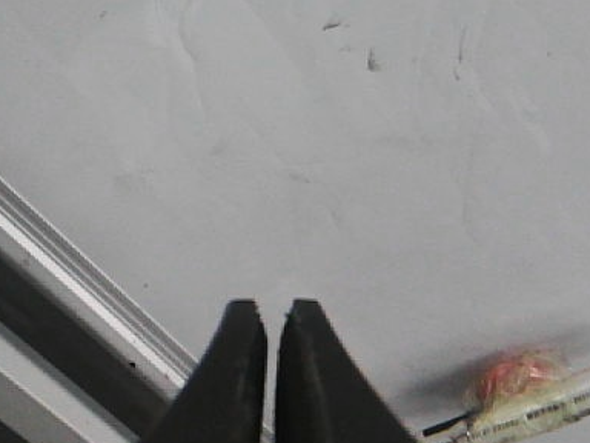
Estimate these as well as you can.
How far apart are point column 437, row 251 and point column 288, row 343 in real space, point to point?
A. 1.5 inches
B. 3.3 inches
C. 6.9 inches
C. 6.9 inches
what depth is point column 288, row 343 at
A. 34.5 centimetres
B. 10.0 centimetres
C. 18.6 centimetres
B. 10.0 centimetres
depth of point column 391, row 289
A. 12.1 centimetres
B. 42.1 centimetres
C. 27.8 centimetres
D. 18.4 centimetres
C. 27.8 centimetres
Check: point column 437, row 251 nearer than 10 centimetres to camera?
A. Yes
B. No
B. No
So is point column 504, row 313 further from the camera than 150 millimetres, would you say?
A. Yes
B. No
A. Yes
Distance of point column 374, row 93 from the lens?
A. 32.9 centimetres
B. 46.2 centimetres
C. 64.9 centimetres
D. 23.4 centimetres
D. 23.4 centimetres
